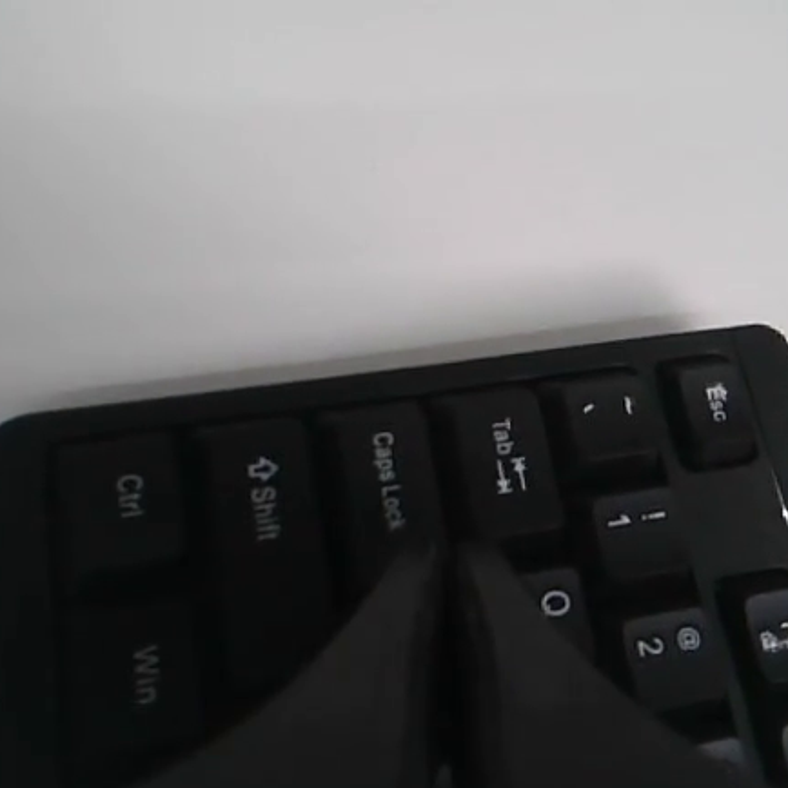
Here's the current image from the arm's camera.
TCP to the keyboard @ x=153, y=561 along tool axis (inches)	0.4
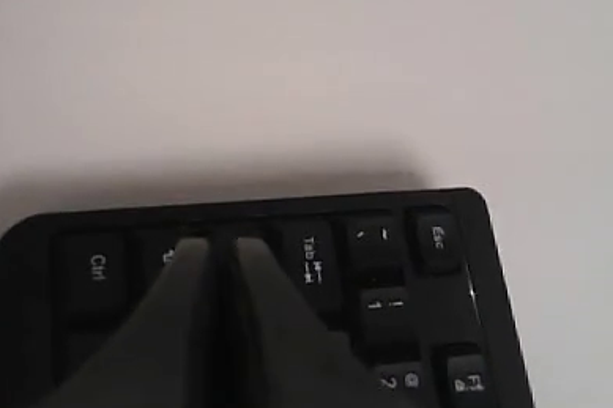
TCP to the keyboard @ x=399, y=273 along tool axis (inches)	3.2
